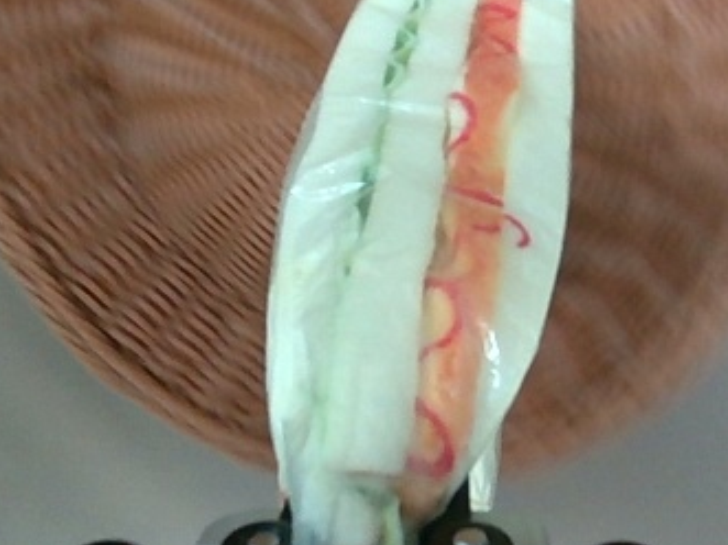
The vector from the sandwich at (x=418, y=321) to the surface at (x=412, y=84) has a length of 5 centimetres.
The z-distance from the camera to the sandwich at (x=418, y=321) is 13 centimetres.
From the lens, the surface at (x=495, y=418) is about 13 centimetres away.
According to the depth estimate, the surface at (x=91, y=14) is 33 centimetres from the camera.
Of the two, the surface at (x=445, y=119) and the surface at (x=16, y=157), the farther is the surface at (x=16, y=157).
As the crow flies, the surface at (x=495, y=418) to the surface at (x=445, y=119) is 5 centimetres.
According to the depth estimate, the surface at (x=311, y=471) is 13 centimetres from the camera.
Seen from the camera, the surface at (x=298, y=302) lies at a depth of 14 centimetres.
